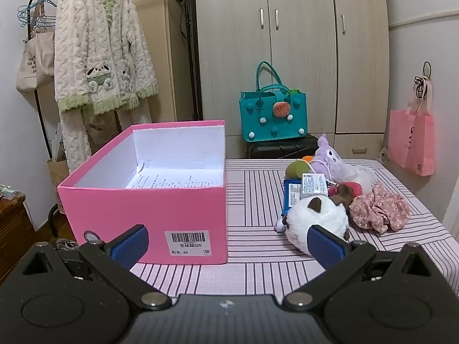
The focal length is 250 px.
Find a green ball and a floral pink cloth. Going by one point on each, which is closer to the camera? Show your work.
Green ball: pixel (296, 170), depth: about 44.3 cm
Floral pink cloth: pixel (380, 208), depth: about 30.0 cm
Compare the depths: 30.0 < 44.3
Closer to the camera: floral pink cloth
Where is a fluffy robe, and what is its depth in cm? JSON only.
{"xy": [100, 57], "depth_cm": 80.5}
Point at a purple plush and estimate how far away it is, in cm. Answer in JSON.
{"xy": [329, 157], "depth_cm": 45.5}
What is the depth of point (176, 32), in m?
1.183
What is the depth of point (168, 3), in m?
1.048
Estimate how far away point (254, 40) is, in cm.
103.1
